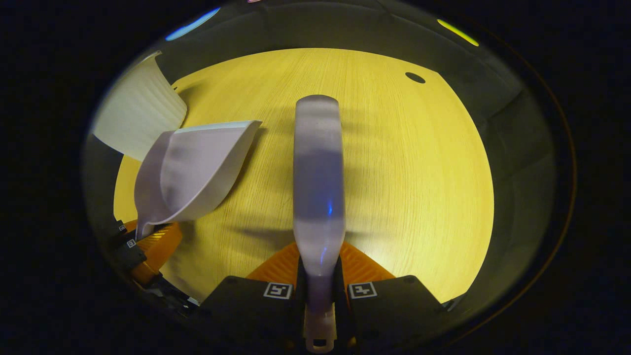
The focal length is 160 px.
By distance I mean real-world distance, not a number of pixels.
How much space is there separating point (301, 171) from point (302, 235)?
4.6cm

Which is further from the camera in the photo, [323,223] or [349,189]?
[349,189]

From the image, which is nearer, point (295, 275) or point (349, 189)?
point (295, 275)

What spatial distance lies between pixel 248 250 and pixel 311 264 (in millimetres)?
101

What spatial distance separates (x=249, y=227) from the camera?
0.521 ft

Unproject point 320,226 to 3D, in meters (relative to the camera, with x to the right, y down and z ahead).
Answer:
(0.002, 0.031, 0.092)

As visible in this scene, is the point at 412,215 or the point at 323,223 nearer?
the point at 323,223

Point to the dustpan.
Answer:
(192, 172)

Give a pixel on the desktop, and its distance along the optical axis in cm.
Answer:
(419,172), 16.6 cm

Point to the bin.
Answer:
(138, 118)

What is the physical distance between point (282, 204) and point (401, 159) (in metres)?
0.151

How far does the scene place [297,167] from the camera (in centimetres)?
10.0

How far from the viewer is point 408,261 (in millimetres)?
141

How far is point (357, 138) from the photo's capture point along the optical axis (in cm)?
17.9

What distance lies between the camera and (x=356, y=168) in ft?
0.556

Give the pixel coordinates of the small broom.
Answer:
[318, 182]

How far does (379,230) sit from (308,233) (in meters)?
0.097

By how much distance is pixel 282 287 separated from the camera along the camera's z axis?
67mm

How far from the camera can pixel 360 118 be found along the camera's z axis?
186 mm

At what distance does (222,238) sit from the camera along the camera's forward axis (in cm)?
15.6

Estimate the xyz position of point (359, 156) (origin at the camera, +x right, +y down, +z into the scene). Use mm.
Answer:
(50, -33, 173)
